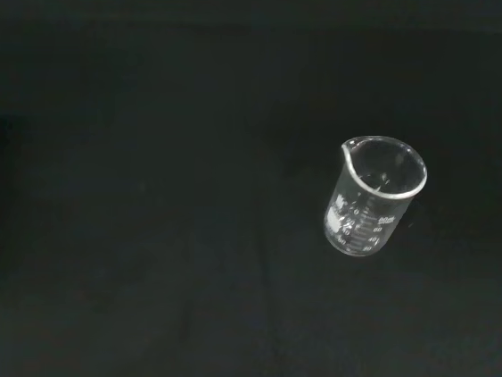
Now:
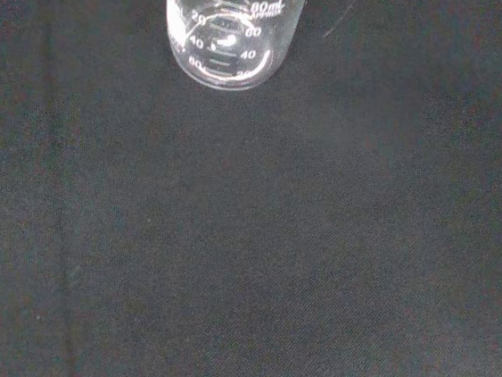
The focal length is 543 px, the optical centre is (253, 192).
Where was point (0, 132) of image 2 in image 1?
[240, 271]
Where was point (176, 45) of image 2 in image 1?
[331, 231]
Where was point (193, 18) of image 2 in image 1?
[347, 221]
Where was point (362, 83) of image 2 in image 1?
[434, 254]
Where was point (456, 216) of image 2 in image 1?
[494, 336]
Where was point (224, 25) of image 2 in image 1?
[363, 225]
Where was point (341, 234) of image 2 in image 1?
[426, 341]
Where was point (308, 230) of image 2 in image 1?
[407, 337]
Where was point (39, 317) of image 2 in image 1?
[267, 370]
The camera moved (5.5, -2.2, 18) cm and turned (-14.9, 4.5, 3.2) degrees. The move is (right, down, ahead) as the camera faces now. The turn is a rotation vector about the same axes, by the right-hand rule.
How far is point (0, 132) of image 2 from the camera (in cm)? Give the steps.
Match in image 1: (240, 271)
Lens distortion: small
Corrected for the turn = (240, 271) rotated by (14.9, -4.5, -3.2) degrees = (198, 131)
Parallax in x = 198 - 0 = 198 px
Pixels from centre = 198 - 253 = -55 px
Depth = (focal length × move right - pixels from centre × move ahead) / parallax = (543 × 5.5 - (-55) × 18) / 198 = (2986.5 - (-990)) / 198 = 3976.5 / 198 = 20.1 cm
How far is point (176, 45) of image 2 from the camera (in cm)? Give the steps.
Match in image 1: (331, 231)
Lens distortion: small
Corrected for the turn = (331, 231) rotated by (14.9, -4.5, -3.2) degrees = (287, 85)
Parallax in x = 287 - 176 = 111 px
Pixels from centre = 287 - 253 = 34 px
Depth = (focal length × move right - pixels from centre × move ahead) / parallax = (543 × 5.5 - 34 × 18) / 111 = (2986.5 - 612) / 111 = 2374.5 / 111 = 21.4 cm
